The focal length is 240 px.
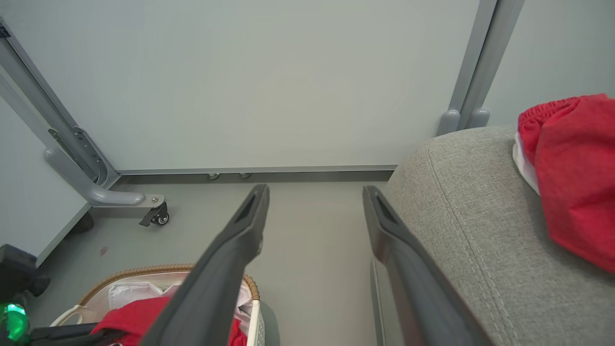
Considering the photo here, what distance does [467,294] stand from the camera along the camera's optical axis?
0.166 meters

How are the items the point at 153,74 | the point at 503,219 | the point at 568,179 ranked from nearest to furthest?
the point at 568,179 → the point at 503,219 → the point at 153,74

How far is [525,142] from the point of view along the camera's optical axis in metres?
0.204

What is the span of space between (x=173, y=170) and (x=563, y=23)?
0.954 meters

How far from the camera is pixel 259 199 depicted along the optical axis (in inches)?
3.84

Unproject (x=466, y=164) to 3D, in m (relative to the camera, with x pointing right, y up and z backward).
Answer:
(0.163, 0.008, -0.237)

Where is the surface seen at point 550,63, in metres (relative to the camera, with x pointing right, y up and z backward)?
(0.477, 0.214, -0.436)

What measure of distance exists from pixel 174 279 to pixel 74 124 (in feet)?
1.807

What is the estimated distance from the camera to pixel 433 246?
0.209 meters

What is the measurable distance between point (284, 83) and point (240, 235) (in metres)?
0.475

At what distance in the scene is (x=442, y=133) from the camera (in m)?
0.543

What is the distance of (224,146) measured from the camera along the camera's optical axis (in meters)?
0.626

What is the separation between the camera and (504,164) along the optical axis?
218mm

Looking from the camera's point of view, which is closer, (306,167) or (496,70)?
(496,70)

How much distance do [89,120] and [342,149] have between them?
66.8cm

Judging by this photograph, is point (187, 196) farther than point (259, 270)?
Yes

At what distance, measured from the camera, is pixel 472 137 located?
27.0cm
